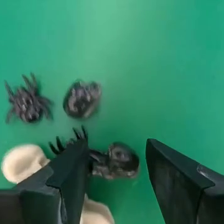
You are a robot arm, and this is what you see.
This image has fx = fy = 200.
lateral gap from the gripper to the spider at (27, 102) (cm; positive means right)	-4.9
EE-frame delta to the dark trinket at (114, 160) (cm; count right and down and forward as positive)	[-0.2, +0.2, -0.8]
fingers to the spider at (27, 102) forward along the tool axis (cm)	0.8
